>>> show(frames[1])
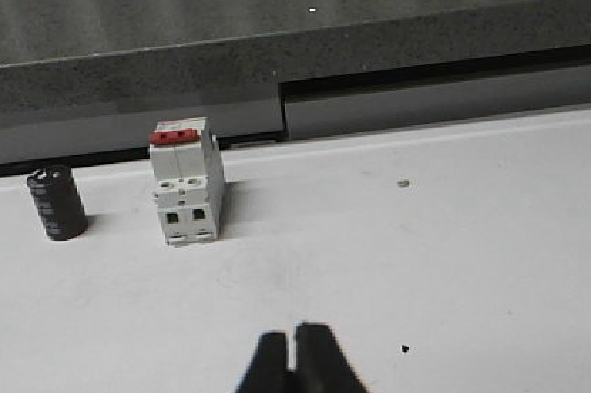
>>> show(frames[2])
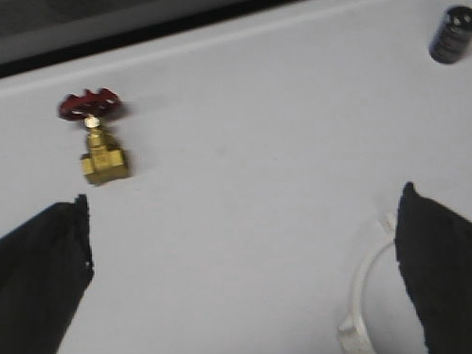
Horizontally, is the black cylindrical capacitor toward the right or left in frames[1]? Left.
